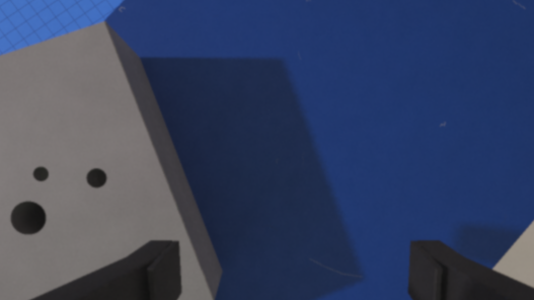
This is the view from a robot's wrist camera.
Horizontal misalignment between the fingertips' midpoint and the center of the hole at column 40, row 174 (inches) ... 4.9 inches
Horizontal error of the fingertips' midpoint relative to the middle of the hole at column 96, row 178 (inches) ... 3.9 inches
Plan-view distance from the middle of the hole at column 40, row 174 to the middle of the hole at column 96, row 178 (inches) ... 1.0 inches
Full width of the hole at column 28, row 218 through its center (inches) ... 0.7 inches
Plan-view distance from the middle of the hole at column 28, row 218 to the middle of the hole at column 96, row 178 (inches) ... 1.5 inches
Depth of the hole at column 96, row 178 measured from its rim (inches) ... 0.6 inches
